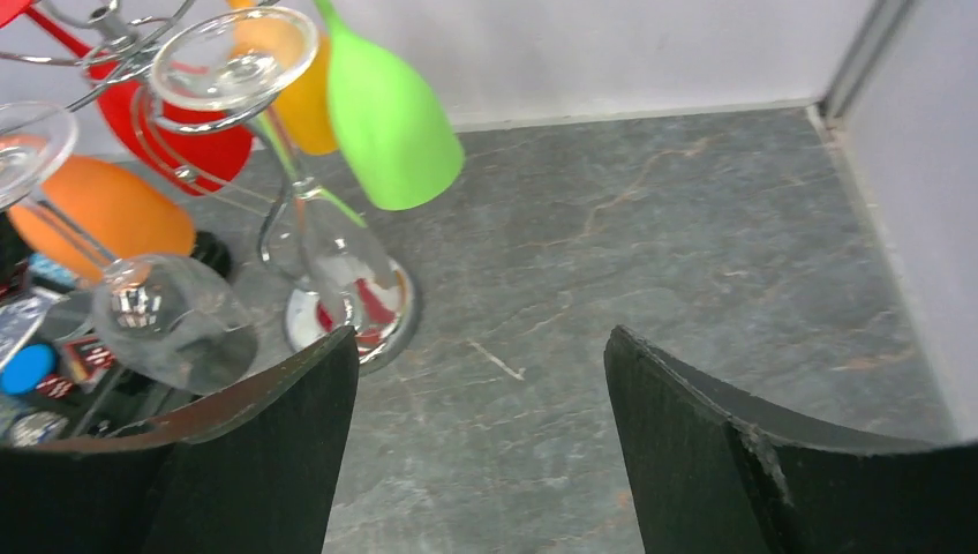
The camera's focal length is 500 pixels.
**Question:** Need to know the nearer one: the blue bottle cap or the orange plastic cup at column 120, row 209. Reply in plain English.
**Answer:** Between the blue bottle cap and the orange plastic cup at column 120, row 209, the one more in the foreground is the orange plastic cup.

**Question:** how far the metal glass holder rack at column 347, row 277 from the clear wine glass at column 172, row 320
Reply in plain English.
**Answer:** The actual distance between the metal glass holder rack at column 347, row 277 and the clear wine glass at column 172, row 320 is close to 11.6 centimeters.

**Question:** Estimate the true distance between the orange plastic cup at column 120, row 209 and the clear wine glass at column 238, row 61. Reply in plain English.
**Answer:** Going straight from the orange plastic cup at column 120, row 209 to the clear wine glass at column 238, row 61 covers 18.3 centimeters.

